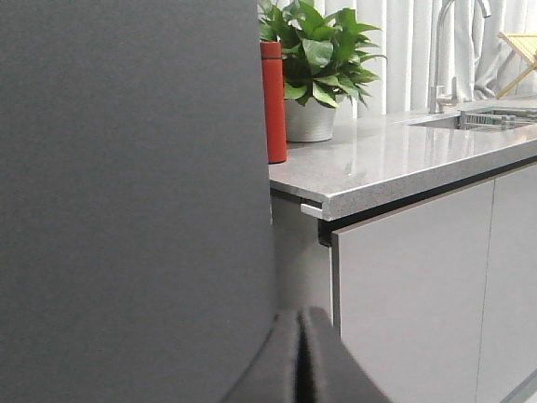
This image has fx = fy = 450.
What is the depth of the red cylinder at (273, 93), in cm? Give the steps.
Physical span ≈ 24.9 cm
Endpoints: (270, 42), (278, 162)
Span in the image = sqrt((278 - 270)^2 + (162 - 42)^2) = 120 px
Distance from the camera = focal length * physical span / span in the image = 450 * 24.9 / 120 = 93.4 cm
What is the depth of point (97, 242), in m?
0.481
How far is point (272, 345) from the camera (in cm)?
9.3
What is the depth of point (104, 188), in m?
0.472
